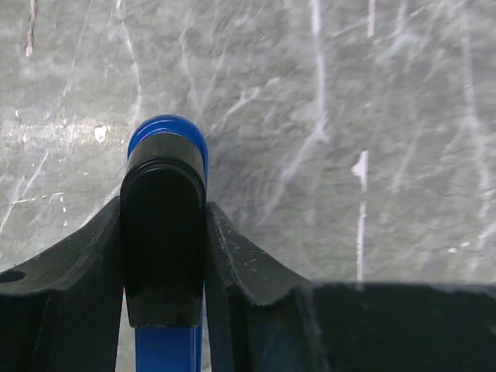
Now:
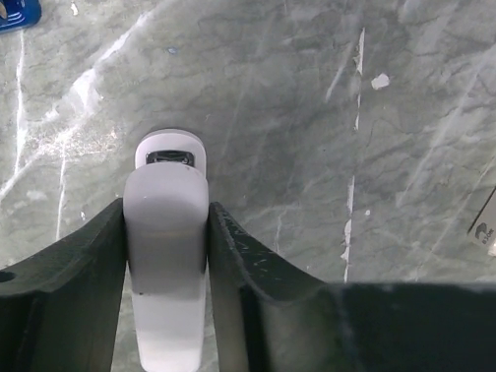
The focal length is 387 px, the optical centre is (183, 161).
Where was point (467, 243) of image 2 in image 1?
out of view
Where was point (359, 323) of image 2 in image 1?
on the gripper
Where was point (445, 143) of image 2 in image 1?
out of view
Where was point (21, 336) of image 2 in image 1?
on the gripper
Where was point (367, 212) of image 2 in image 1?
out of view
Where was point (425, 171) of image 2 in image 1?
out of view
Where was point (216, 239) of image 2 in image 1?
on the gripper
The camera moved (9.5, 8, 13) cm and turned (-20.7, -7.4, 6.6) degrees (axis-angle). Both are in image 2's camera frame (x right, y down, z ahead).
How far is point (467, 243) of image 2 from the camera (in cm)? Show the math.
In image 1: out of view, so can't triangulate
Depth: about 18.4 cm
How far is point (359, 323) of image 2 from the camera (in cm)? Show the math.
In image 1: it moves with the camera, so can't triangulate
Depth: about 3.2 cm
